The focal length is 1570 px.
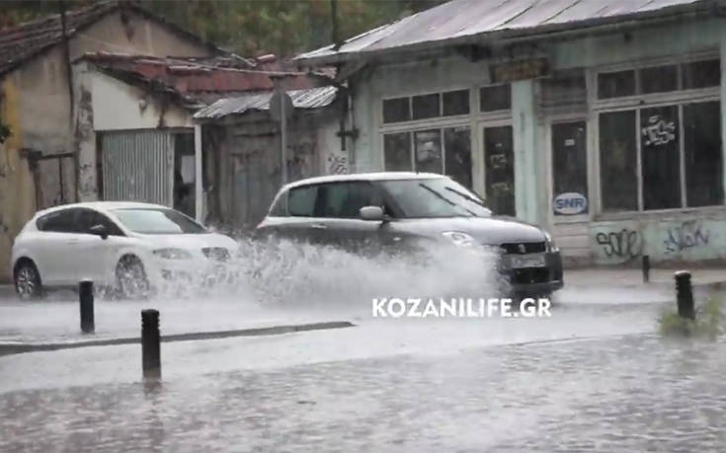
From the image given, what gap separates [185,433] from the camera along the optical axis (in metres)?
9.91

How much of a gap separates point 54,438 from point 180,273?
41.4ft

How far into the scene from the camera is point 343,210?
20.2 m

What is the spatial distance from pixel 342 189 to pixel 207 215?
13691 mm

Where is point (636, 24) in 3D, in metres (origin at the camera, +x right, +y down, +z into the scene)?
(4.46, -3.30, 25.67)

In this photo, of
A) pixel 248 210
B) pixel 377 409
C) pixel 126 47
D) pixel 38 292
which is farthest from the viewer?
pixel 126 47

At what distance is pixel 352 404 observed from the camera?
10938 mm

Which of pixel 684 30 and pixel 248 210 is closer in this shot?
pixel 684 30

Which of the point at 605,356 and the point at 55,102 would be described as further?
the point at 55,102

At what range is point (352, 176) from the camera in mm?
20547

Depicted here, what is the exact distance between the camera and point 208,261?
22750 millimetres

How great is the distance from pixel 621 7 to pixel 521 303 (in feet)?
28.4

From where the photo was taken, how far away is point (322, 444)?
9.20m

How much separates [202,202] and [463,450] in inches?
1000

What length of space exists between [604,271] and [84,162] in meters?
14.9

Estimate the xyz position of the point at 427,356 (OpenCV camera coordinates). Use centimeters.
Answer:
(57, 115, 1388)

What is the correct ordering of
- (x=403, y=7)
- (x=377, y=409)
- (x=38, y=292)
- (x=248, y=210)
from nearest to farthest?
(x=377, y=409), (x=38, y=292), (x=248, y=210), (x=403, y=7)

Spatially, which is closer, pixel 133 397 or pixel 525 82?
pixel 133 397

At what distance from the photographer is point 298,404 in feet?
36.2

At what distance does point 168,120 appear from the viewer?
3447 centimetres

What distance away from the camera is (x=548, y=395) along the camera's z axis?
10992 mm

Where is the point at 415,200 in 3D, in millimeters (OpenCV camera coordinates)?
(655, -321, 19688)

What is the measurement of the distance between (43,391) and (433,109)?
18375 mm
